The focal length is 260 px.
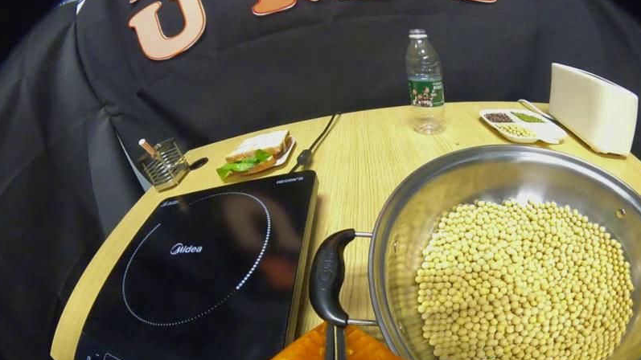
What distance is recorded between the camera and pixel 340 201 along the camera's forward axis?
12.24 inches

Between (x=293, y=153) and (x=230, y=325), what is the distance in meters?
0.363

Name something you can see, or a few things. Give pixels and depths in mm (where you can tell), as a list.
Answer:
- small white tray (523, 126): 342 mm
- wooden table (363, 152): 412 mm
- white toaster (592, 119)
- pot (523, 284): 133 mm
- clear plastic bottle (425, 83)
- dark cable (315, 142)

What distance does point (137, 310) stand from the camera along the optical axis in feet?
0.524

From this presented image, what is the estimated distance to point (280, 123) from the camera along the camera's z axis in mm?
693

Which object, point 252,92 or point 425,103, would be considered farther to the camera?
point 252,92

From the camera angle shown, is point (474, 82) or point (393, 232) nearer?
point (393, 232)

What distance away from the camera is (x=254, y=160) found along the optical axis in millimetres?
384

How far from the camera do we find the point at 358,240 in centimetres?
24.2

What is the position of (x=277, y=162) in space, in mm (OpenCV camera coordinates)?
(-69, -32, 406)

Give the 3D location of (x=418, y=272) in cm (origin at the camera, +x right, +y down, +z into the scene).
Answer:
(7.7, 8.0, 17.9)

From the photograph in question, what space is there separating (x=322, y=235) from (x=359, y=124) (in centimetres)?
33.7

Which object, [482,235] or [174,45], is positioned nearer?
[482,235]

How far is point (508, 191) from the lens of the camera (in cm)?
20.9

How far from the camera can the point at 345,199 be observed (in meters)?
0.310

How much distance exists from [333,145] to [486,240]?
33.2cm

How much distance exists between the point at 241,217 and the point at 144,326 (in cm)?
15.3

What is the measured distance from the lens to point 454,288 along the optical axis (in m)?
0.155
